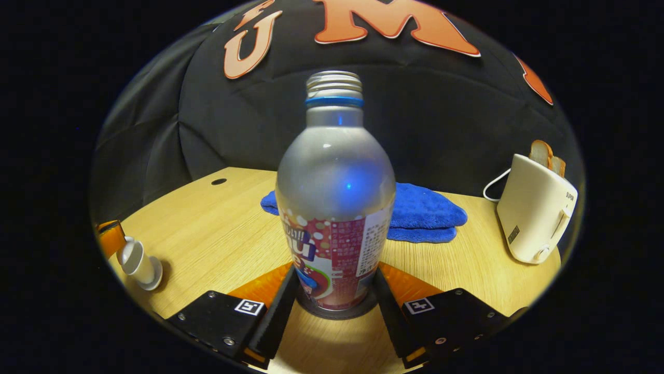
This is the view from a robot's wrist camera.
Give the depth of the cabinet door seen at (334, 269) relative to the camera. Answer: I can't tell, because I don't see any cabinet door.
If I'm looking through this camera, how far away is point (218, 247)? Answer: Approximately 9.1 inches.
